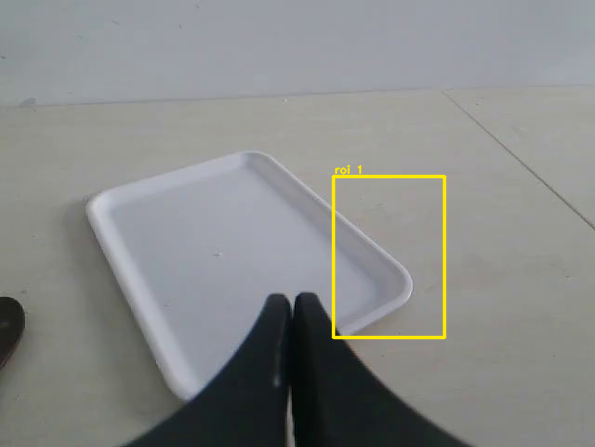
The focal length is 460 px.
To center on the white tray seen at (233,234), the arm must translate left.
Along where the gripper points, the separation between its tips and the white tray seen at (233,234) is 27.4 cm.
